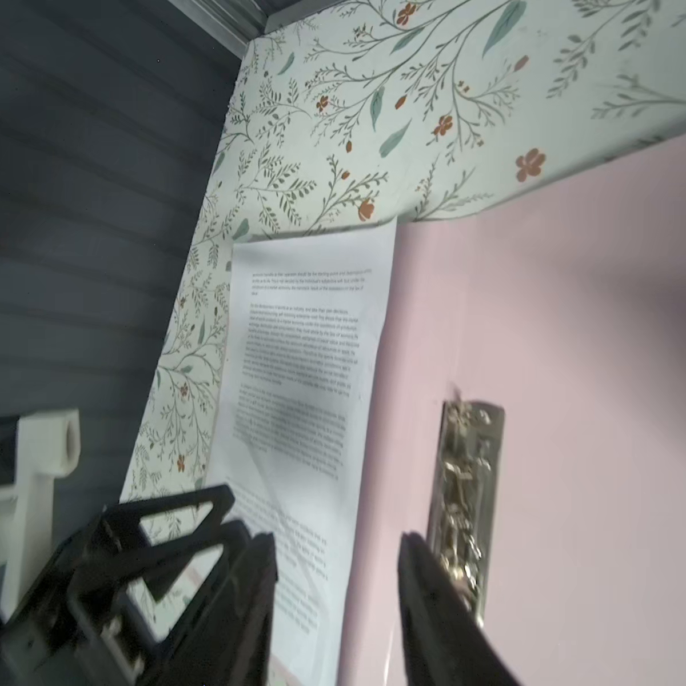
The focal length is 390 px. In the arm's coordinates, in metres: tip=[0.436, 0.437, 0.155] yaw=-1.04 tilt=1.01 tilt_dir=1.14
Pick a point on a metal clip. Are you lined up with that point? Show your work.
Metal clip: at (469, 444)
Going straight down, the gripper lands at: (515, 506)
Offset right in the picture ≈ -0.021 m
Offset up in the picture ≈ 0.028 m
Picture right, in the arm's axes = (cos(yaw), sin(yaw)) = (cos(-1.04), sin(-1.04)) = (0.506, -0.862)
Picture up, in the arm's axes = (-sin(yaw), cos(yaw)) = (0.862, 0.506)
Move = offset right · picture right + offset up · picture up = -0.021 · (0.506, -0.862) + 0.028 · (0.862, 0.506) = (0.014, 0.032) m
Goal = tip + move = (0.436, 0.437) + (0.014, 0.032) = (0.450, 0.469) m
Length of the move = √(0.014² + 0.032²) = 0.035 m
Lined up (within 0.02 m)? 0.035 ≥ 0.02, so no
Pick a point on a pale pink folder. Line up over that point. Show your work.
Pale pink folder: at (671, 306)
Going straight down, the gripper lands at: (515, 506)
Offset right in the picture ≈ 0.076 m
Offset up in the picture ≈ 0.077 m
Picture right, in the arm's axes = (cos(yaw), sin(yaw)) = (cos(-1.04), sin(-1.04)) = (0.506, -0.862)
Picture up, in the arm's axes = (-sin(yaw), cos(yaw)) = (0.862, 0.506)
Move = offset right · picture right + offset up · picture up = 0.076 · (0.506, -0.862) + 0.077 · (0.862, 0.506) = (0.105, -0.027) m
Goal = tip + move = (0.436, 0.437) + (0.105, -0.027) = (0.541, 0.410) m
Length of the move = √(0.105² + (-0.027)²) = 0.108 m
Lined up to begin with (within 0.02 m)? 0.108 ≥ 0.02, so no
